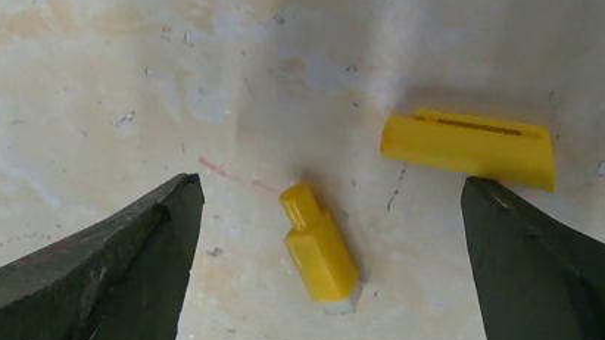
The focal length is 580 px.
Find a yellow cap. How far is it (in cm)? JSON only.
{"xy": [314, 242], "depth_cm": 16.2}
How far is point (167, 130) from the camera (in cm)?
17.5
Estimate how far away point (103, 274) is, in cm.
8.8
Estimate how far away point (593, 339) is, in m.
0.076
